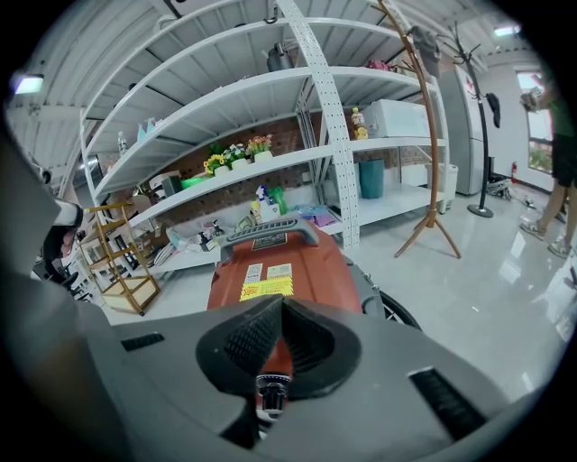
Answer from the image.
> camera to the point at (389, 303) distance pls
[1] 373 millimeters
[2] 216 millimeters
[1]
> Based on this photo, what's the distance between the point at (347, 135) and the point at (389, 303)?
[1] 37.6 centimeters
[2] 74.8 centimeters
[2]
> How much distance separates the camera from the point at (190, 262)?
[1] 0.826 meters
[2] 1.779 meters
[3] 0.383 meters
[1]
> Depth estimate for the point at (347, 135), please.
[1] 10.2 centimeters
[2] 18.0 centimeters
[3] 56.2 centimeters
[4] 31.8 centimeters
[3]
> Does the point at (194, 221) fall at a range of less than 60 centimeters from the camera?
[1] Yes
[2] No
[2]
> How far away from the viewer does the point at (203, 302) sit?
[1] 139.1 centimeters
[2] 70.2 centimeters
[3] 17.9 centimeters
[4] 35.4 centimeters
[2]
